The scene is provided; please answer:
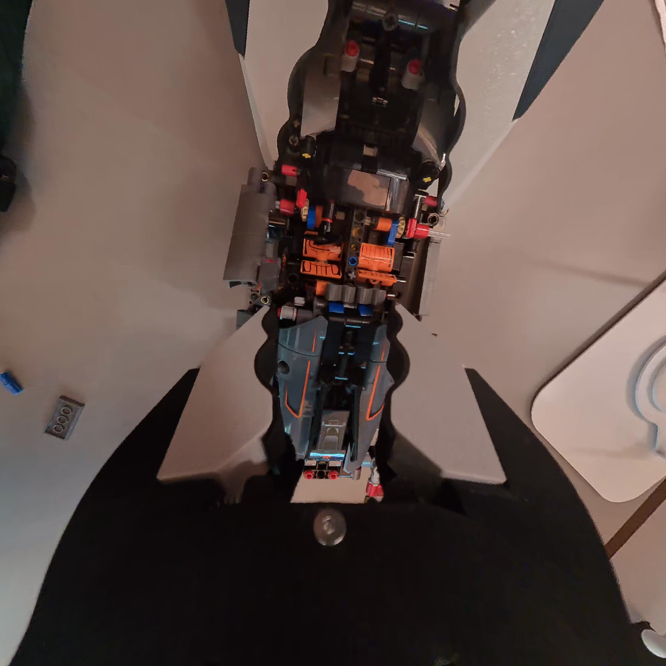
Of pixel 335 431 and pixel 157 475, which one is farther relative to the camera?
pixel 335 431

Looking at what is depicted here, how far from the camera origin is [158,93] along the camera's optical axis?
0.525 ft

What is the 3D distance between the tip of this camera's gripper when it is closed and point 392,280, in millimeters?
39

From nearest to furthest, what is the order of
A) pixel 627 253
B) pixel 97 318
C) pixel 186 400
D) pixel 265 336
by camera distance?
1. pixel 186 400
2. pixel 265 336
3. pixel 97 318
4. pixel 627 253

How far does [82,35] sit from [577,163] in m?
0.306

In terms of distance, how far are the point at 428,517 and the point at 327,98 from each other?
0.529ft

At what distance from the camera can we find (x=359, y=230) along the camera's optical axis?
0.511 feet

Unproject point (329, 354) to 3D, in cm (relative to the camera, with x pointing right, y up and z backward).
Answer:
(-0.2, -1.1, -14.5)

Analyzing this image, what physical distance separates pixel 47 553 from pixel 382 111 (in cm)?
40.2

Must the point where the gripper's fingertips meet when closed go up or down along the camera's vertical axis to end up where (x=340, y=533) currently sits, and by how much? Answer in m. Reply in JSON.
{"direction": "down", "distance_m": 0.051}

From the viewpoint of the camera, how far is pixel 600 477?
0.846 feet

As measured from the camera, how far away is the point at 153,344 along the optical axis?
19.6 cm

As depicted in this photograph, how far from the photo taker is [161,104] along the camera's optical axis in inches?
6.35

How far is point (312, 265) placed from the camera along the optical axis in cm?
15.8

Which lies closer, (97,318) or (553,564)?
(553,564)

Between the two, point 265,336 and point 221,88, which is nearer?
point 265,336

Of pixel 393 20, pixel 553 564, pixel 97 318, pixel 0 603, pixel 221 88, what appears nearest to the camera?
pixel 553 564

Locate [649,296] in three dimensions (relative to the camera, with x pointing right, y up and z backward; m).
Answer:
(0.244, 0.028, -0.215)

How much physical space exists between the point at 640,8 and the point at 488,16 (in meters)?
0.187

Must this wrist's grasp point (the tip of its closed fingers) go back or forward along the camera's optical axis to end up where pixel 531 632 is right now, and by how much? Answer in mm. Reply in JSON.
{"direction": "back", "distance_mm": 114}

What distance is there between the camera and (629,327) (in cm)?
22.1

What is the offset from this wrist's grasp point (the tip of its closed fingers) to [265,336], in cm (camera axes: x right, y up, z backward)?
(-2.6, -1.6, 4.8)

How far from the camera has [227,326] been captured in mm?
198

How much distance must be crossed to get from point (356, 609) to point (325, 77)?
0.177 meters

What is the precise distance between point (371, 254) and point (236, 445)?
12.9 centimetres

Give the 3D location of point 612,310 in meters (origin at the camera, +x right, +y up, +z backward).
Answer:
(0.220, 0.018, -0.220)

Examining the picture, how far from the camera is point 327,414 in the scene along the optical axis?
15.6 cm
